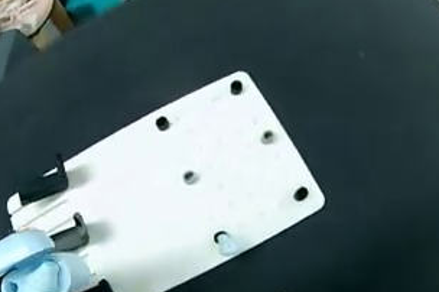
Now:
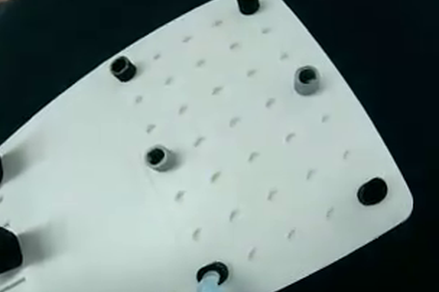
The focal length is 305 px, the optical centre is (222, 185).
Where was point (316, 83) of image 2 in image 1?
[273, 138]
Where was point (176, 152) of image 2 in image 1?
[199, 173]
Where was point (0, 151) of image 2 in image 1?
[66, 167]
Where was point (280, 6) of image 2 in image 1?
[255, 90]
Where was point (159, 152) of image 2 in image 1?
[190, 173]
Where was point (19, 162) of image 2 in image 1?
[82, 176]
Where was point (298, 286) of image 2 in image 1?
[267, 243]
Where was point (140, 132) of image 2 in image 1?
[177, 161]
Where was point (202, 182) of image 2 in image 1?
[214, 189]
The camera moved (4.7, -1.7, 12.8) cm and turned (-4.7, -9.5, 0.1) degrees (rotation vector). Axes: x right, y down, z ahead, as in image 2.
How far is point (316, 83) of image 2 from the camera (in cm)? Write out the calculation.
Same point in image 1: (273, 138)
Lens distortion: too large to triangulate
Estimated depth ≈ 13.4 cm
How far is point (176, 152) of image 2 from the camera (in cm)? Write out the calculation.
Same point in image 1: (199, 173)
Lens distortion: small
With the camera's turn undone = (199, 173) rotated by (4.7, 9.5, -0.1) degrees = (250, 148)
Shift in x = 250 - 176 = 74 px
Pixels from centre = 250 - 222 = 28 px
Depth = (focal length * move right - pixels from centre * move ahead) / shift = (305 * 4.7 - 28 * 12.8) / 74 = (1433.5 - 358.4) / 74 = 1075.1 / 74 = 14.5 cm
